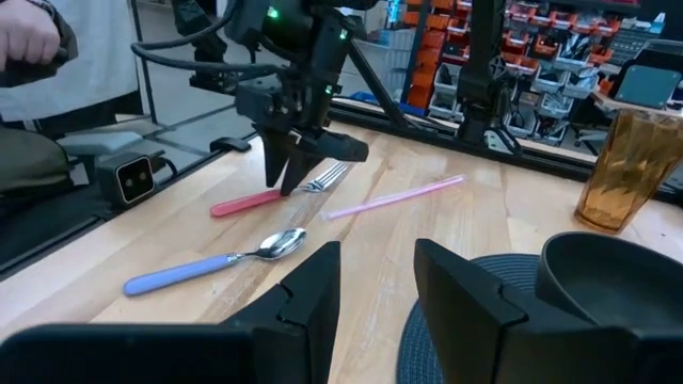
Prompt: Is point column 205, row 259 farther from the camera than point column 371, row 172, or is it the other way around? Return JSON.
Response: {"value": "point column 371, row 172"}

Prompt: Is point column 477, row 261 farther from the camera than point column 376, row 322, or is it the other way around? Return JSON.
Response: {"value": "point column 477, row 261"}

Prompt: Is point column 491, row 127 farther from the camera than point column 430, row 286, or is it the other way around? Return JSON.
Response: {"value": "point column 491, row 127"}

